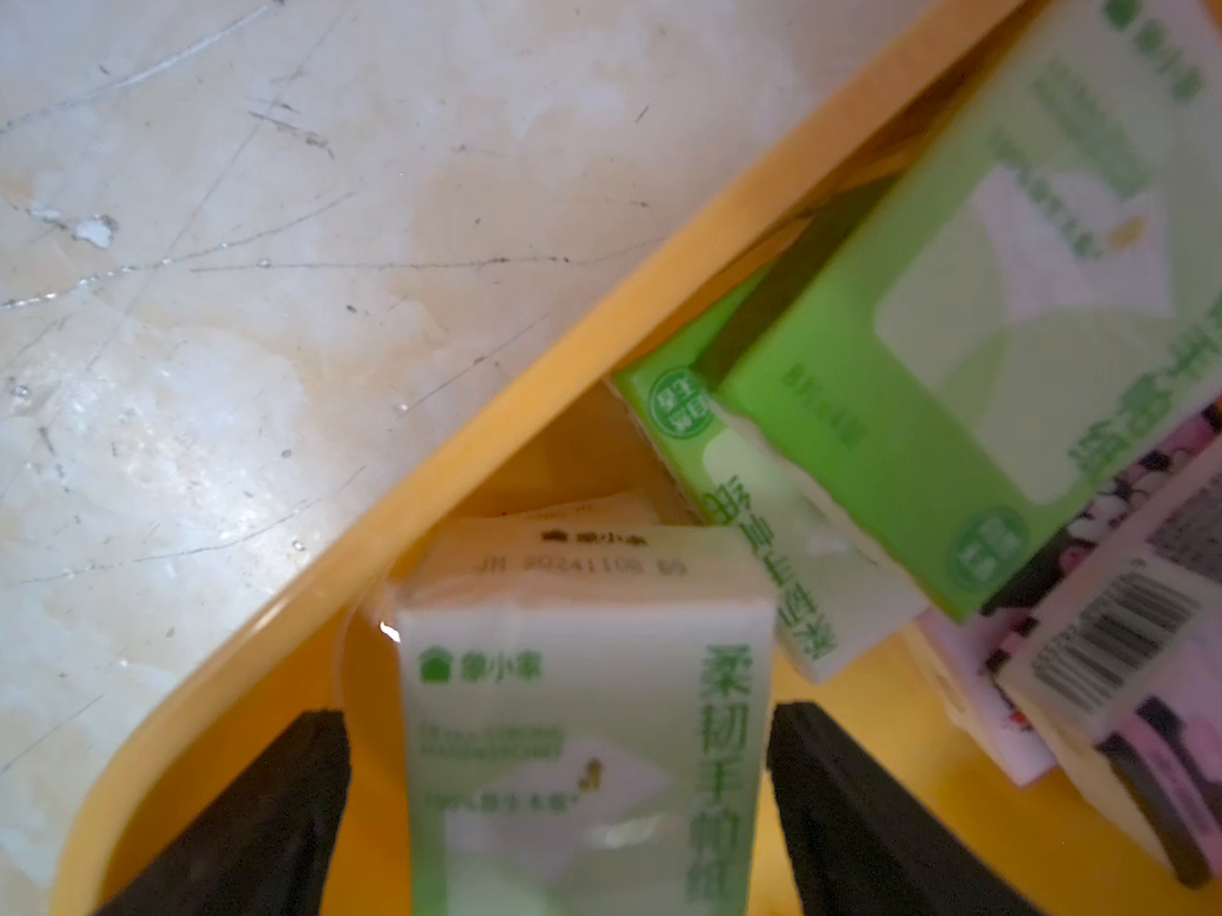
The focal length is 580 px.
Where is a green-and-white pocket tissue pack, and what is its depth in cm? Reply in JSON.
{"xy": [583, 635], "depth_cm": 7.7}
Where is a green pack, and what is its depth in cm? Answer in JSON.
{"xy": [1085, 251], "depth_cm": 7.8}
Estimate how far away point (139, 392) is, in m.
0.12
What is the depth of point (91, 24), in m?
0.11
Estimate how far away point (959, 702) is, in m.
0.13
